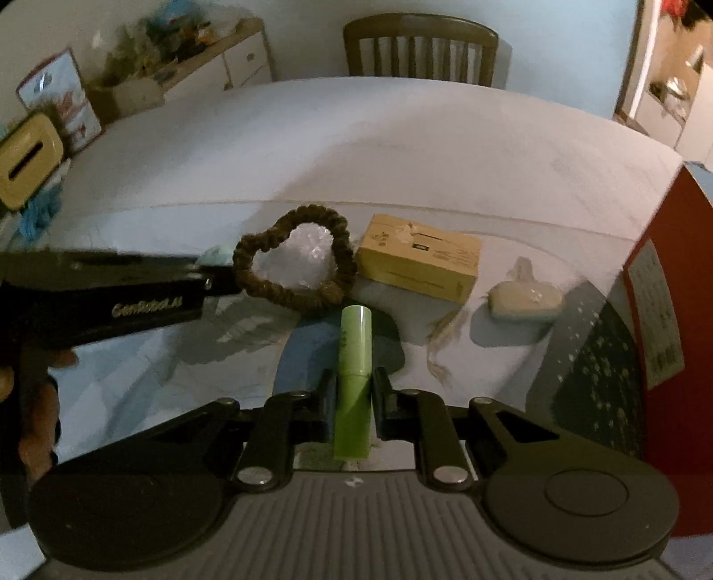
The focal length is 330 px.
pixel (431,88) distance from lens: 386 millimetres
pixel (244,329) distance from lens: 205 millimetres
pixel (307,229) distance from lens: 249 millimetres
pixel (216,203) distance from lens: 285 millimetres
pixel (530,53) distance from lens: 758 millimetres
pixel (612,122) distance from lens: 342 millimetres
